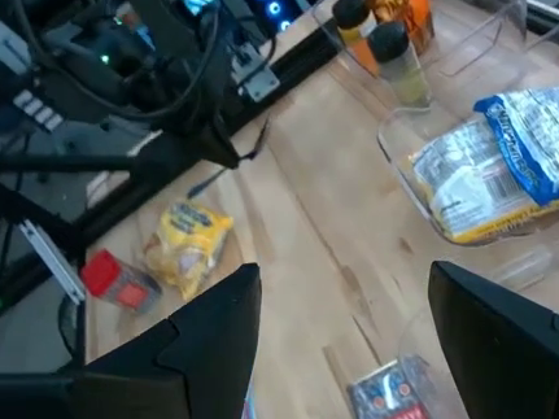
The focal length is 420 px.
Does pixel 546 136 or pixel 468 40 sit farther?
pixel 468 40

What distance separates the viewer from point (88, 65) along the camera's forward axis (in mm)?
364

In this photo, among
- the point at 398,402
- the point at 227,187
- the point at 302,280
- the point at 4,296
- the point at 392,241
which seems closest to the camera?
the point at 398,402

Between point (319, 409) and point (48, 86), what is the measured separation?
1.198ft

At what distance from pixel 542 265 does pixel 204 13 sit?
390mm

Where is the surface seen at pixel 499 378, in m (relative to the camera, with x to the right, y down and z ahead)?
(0.042, 0.032, 0.077)

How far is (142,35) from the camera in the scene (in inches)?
16.21

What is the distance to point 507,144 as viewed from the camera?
0.353m

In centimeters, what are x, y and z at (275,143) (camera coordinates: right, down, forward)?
(-0.5, -9.8, 63.6)

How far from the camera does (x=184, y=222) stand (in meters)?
0.580

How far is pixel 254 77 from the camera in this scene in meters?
0.711

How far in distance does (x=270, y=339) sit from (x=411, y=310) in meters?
0.156

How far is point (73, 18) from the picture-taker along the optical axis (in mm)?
386

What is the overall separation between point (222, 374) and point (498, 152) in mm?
365

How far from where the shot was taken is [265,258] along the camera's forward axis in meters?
0.521

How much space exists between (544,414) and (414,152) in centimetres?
44.6

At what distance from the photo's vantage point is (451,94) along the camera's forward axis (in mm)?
499

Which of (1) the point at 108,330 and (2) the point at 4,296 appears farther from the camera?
(2) the point at 4,296

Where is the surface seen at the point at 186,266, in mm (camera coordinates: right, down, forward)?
(-116, 72, 539)

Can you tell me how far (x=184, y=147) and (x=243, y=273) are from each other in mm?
384

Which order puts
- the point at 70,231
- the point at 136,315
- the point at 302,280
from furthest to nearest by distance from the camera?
the point at 70,231 → the point at 136,315 → the point at 302,280

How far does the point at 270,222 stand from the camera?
54.9cm

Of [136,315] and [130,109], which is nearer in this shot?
[130,109]
